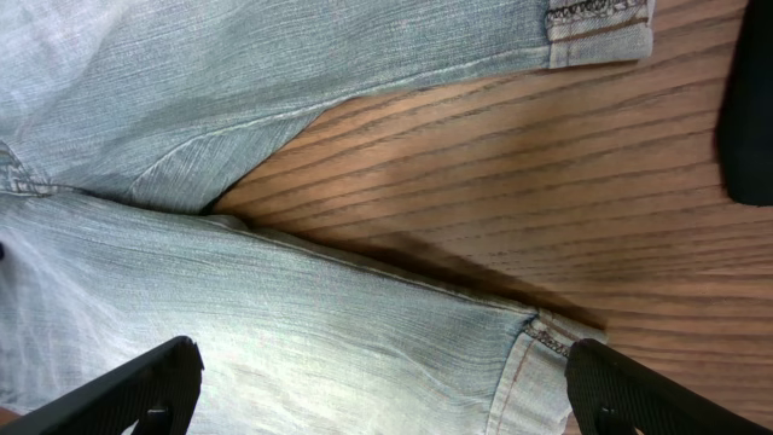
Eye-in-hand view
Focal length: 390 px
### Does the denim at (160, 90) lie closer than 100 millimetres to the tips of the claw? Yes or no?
no

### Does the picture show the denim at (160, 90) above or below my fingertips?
above

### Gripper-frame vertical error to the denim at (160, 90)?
46 millimetres up

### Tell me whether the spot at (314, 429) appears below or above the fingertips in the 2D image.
below

